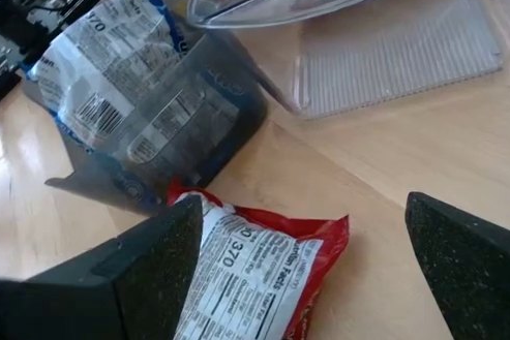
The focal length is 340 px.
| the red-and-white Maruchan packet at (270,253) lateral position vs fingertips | 1.3cm left |
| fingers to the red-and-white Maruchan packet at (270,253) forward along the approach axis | 3.8cm |
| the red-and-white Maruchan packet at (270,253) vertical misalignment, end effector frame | 4.5cm down |
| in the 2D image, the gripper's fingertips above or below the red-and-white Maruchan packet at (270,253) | above |
